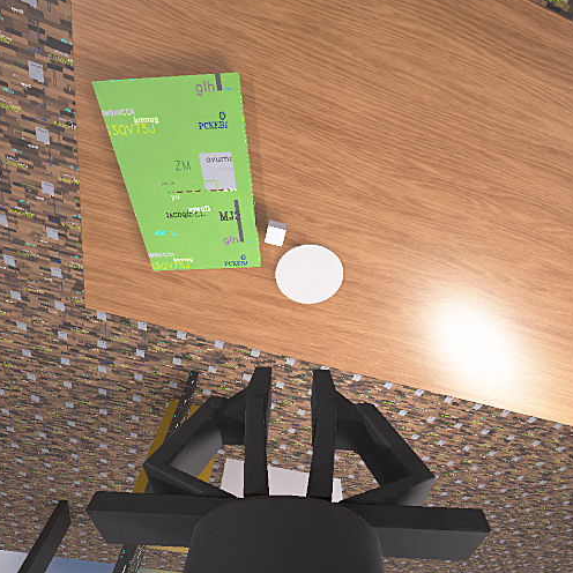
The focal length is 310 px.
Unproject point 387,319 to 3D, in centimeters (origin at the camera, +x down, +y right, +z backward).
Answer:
(5.4, 16.4, -49.6)

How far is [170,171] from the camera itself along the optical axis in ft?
1.228

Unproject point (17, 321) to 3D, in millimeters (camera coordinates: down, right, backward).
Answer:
(180, -1362, -1587)

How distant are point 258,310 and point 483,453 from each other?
7.855ft

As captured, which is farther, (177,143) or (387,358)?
(387,358)

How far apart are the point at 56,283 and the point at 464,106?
1.707 meters

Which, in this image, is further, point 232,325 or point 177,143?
point 232,325

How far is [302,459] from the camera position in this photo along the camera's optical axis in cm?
217.9

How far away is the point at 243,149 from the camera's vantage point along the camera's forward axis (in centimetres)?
35.8

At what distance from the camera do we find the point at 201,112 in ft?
1.116

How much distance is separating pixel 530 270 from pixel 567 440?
7.836 feet

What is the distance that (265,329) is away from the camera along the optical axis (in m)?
0.515

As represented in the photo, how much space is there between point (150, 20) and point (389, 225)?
1.137 ft

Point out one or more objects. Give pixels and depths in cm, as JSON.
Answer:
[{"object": "coaster", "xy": [309, 273], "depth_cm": 45.1}, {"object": "cube", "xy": [275, 232], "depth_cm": 39.9}, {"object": "book", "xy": [185, 168], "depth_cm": 37.1}]

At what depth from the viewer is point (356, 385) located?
1764 millimetres

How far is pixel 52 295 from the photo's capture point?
149.4 cm

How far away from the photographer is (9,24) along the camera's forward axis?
965 mm

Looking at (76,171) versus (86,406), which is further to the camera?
(86,406)
